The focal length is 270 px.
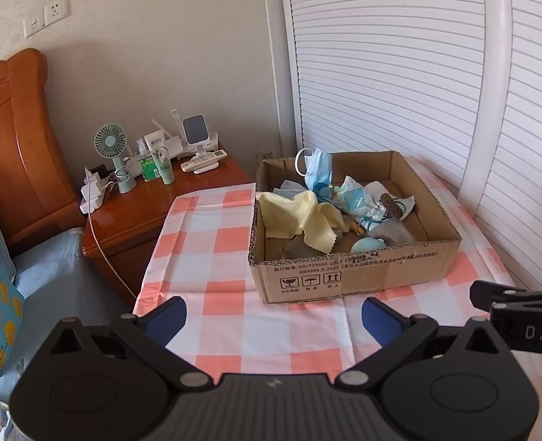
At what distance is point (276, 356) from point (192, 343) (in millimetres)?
106

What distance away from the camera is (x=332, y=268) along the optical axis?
28.4 cm

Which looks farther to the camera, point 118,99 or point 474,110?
point 118,99

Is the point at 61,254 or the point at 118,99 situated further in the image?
the point at 118,99

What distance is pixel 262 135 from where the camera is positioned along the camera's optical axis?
3.564ft

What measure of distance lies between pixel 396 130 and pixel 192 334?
0.625 metres

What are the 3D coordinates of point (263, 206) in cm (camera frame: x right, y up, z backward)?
(-1.0, 2.0, -38.7)

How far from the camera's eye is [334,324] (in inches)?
11.70

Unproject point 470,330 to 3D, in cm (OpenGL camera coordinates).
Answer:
(7.0, -3.7, -7.0)

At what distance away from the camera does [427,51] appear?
1.344 feet

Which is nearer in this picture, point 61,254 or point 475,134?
point 475,134

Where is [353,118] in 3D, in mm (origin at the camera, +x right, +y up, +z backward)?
(242, 306, -744)

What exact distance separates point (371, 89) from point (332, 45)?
204mm

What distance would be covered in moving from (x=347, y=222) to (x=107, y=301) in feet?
2.075

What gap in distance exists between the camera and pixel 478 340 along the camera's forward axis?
6.9 centimetres

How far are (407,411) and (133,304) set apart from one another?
83.3cm

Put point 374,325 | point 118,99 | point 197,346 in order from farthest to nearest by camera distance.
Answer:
point 118,99, point 197,346, point 374,325

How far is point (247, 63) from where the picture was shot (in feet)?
2.912

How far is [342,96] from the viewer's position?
74.6cm

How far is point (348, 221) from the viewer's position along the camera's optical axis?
0.389m

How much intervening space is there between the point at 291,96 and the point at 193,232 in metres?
0.783

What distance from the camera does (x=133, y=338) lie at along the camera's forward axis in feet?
0.243

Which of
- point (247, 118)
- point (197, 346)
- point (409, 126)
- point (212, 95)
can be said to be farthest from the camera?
point (247, 118)
